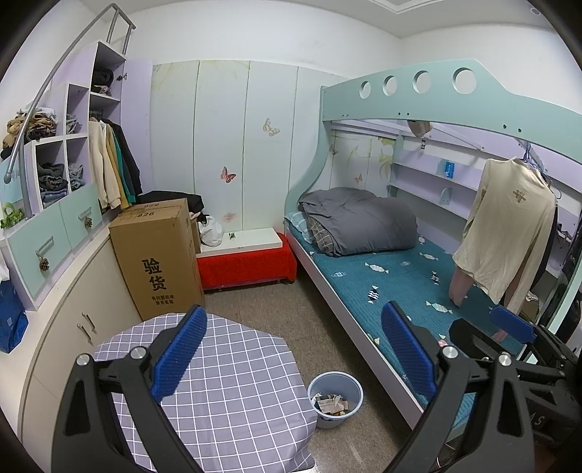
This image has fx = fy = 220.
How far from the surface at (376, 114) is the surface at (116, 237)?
157.7 centimeters
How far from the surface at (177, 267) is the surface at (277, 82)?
154.8 centimeters
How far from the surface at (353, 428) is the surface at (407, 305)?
72.5 centimeters
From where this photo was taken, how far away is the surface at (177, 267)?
114.1 centimeters
